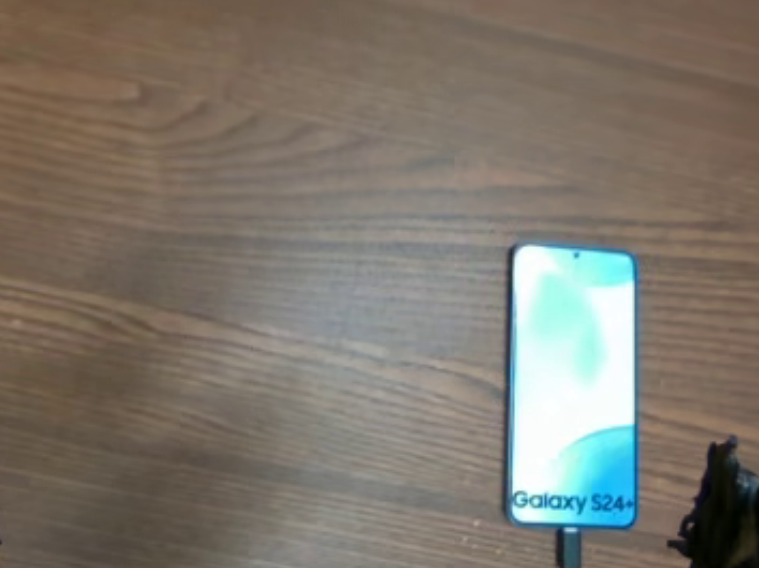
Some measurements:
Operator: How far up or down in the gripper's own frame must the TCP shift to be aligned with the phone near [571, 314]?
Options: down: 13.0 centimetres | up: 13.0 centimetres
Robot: down: 13.0 centimetres
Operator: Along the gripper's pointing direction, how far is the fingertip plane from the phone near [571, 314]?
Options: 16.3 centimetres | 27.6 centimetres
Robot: 27.6 centimetres
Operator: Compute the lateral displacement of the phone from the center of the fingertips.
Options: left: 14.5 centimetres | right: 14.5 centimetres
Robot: right: 14.5 centimetres
